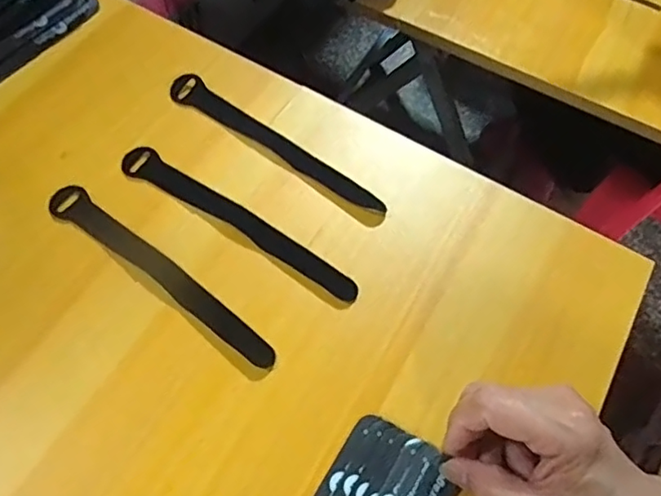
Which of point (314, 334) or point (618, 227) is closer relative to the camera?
point (314, 334)

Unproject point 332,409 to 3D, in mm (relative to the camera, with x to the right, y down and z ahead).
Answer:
(1, 98, 348)

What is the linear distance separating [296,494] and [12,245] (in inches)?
9.89

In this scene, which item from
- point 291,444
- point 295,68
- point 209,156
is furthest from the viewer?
point 295,68

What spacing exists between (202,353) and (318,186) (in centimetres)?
14.7

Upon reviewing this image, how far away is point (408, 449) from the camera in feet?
1.105

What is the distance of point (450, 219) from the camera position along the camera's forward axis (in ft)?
1.369

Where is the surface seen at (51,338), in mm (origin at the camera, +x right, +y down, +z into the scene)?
(-179, 58, 367)

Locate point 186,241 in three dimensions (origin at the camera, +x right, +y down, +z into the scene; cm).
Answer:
(-9.9, -0.5, 39.5)

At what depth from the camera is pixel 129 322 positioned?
0.370 meters

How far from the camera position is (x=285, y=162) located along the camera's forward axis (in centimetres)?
42.9

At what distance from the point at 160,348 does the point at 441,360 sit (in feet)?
0.584

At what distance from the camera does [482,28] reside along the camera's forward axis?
0.566 meters

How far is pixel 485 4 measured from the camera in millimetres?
578

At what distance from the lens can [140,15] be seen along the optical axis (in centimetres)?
48.7

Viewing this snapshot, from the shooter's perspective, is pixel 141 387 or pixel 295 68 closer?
pixel 141 387

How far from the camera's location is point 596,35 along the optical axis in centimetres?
55.7

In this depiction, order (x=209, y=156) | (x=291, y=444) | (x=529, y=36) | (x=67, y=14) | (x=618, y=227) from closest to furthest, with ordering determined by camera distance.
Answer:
(x=291, y=444), (x=209, y=156), (x=67, y=14), (x=529, y=36), (x=618, y=227)

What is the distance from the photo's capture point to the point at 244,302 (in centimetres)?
37.7

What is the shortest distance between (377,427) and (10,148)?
33.0 centimetres

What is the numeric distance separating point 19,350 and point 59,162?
5.56 inches

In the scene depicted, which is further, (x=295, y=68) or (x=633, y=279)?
(x=295, y=68)

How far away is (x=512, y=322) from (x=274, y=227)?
0.574 ft
